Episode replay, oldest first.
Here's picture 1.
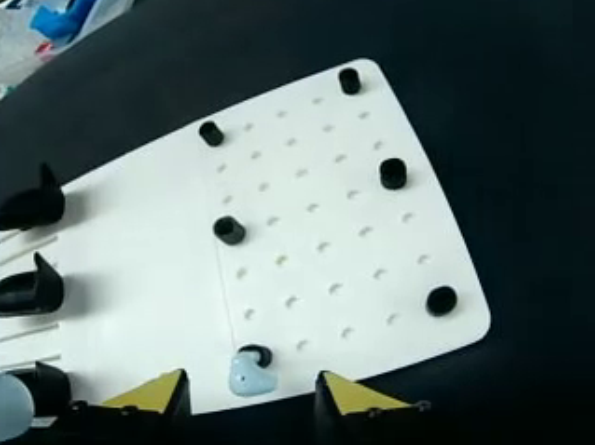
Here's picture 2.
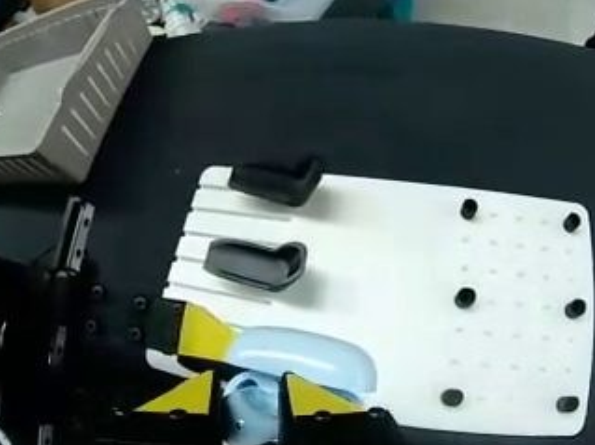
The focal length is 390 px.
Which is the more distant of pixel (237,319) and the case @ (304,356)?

Pixel (237,319), it's more distant.

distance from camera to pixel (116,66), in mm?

Depth: 364 mm.

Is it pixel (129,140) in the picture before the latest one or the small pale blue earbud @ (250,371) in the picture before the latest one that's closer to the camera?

Pretty sure it's the small pale blue earbud @ (250,371) in the picture before the latest one.

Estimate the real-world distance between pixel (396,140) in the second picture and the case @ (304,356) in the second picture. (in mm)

220 mm or so.

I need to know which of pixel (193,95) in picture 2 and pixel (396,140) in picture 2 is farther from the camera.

I'd go with pixel (193,95) in picture 2.

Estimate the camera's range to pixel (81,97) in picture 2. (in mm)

I'd estimate 316 mm.

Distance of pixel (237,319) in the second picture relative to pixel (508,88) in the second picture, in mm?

It's about 294 mm.

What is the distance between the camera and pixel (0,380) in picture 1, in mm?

It's roughly 86 mm from the lens.

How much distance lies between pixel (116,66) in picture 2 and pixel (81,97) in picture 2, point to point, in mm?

Approximately 70 mm.

